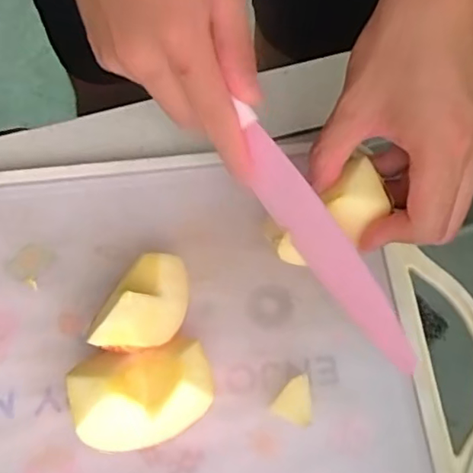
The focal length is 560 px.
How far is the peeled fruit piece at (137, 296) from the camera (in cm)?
32.5
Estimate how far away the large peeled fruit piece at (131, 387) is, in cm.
31.0
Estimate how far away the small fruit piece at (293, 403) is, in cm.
32.1
